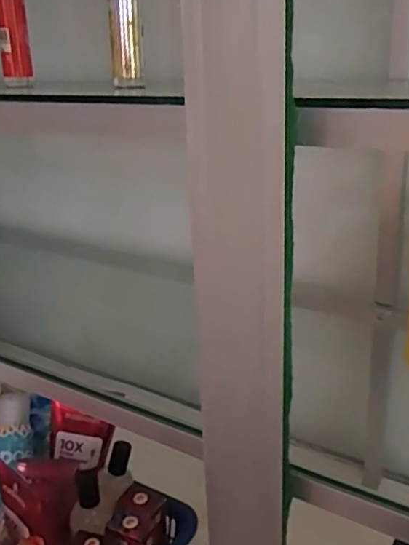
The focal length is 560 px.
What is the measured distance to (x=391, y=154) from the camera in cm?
54.4

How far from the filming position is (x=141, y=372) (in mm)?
1251

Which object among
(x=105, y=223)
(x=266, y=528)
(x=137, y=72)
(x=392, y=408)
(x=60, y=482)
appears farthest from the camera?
(x=105, y=223)

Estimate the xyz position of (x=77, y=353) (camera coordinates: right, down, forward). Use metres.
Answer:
(-0.266, 0.169, 1.187)

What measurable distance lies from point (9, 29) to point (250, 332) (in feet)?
1.308

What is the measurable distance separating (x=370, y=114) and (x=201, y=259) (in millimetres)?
291

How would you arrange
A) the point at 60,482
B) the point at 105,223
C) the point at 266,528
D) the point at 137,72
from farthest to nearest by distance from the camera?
the point at 105,223, the point at 60,482, the point at 137,72, the point at 266,528

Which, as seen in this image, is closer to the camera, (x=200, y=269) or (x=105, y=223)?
(x=200, y=269)

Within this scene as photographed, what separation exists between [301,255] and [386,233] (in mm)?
91

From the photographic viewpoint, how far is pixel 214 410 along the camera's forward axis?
35.8cm

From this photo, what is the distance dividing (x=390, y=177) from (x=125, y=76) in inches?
10.80

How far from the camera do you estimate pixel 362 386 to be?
64.8cm

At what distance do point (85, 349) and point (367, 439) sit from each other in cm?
69.3

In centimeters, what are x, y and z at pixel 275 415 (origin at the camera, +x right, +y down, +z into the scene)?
(4.2, 8.4, 33.1)

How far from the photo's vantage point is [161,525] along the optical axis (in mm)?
547

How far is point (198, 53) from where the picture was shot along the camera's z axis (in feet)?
0.927

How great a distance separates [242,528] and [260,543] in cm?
1.4

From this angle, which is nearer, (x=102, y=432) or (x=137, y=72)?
(x=137, y=72)

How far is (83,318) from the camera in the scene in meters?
1.192

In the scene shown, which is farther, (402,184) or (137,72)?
(402,184)

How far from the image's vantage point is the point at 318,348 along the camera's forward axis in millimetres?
631

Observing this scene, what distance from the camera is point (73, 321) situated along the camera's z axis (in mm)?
1180

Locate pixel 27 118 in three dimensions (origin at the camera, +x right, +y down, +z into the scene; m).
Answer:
(-0.322, -0.280, 1.020)
